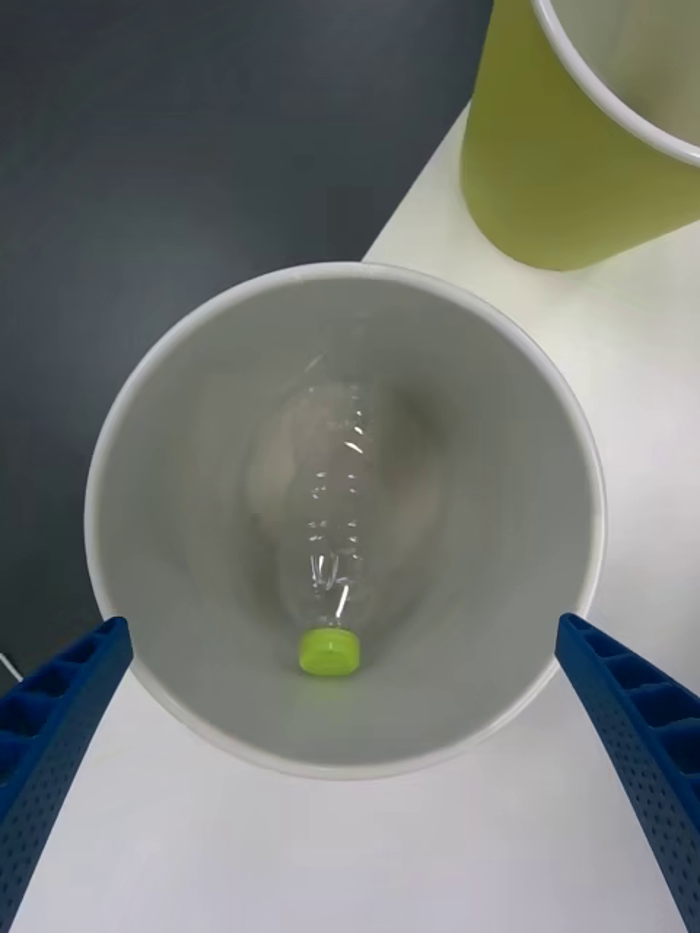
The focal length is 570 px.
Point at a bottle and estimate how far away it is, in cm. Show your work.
Position in the image: (328, 548)
Edge pixels: (282, 529), (376, 529)
Size in pixels = 376 - 282 = 94 px
True size ≈ 7.4 cm
Distance = focal length * true size / size in pixels = 570 * 7.4 / 94 = 44.9 cm
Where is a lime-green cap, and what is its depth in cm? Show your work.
Position in the image: (321, 652)
Edge pixels: (299, 651), (359, 651)
Size in pixels = 359 - 299 = 60 px
True size ≈ 3.0 cm
Distance = focal length * true size / size in pixels = 570 * 3.0 / 60 = 28.5 cm
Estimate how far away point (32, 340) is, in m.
1.18
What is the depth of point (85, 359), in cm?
117.8
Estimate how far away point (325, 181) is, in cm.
113.2
